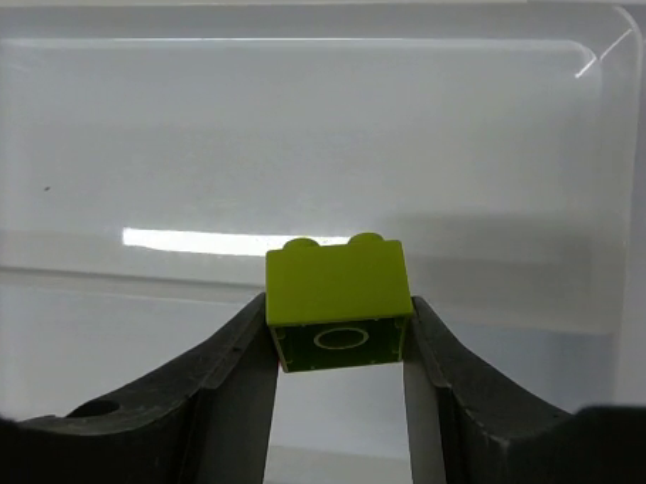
Question: Depth reading at the small lime green brick at 337,298? Reply in plain English.
Answer: Looking through the camera, the small lime green brick at 337,298 is about 5.4 in away.

Question: Determine whether the spot at pixel 110,139 is positioned farther from the camera than the spot at pixel 423,436. Write 1 for yes and 0 for no.
Answer: 1

Question: Measure the straight-line distance from the spot at pixel 423,436 to the small lime green brick at 337,298. Reply in plain English.
Answer: Straight-line distance, the spot at pixel 423,436 to the small lime green brick at 337,298: 2.1 in.

Question: Report the depth value at the spot at pixel 110,199. Reply in plain English.
Answer: The spot at pixel 110,199 appears at a camera distance of 9.4 in.

Question: how far away is the spot at pixel 300,398 from the camera in this shot
Reply in plain English.
Answer: The camera is separated from the spot at pixel 300,398 by 8.9 in.

Question: how far the spot at pixel 110,199 from the spot at pixel 110,139
Reply in plain English.
Answer: The segment joining the spot at pixel 110,199 and the spot at pixel 110,139 has a length of 1.0 in.

